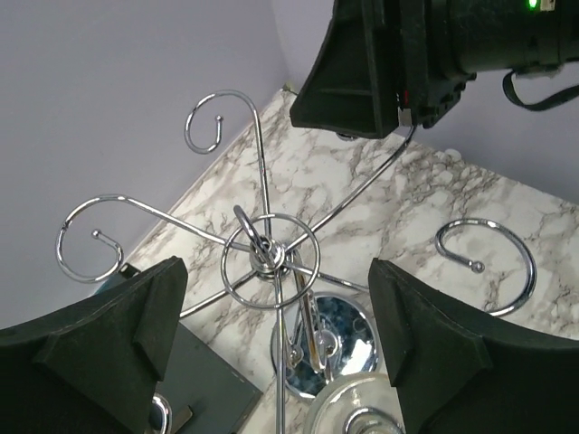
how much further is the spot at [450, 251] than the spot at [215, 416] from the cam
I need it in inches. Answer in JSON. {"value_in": 3.6}
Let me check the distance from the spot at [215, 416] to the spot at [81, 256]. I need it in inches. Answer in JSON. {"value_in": 12.5}
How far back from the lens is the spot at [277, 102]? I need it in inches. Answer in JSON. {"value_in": 28.3}
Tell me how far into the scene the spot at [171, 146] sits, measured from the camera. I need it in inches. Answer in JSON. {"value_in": 23.1}
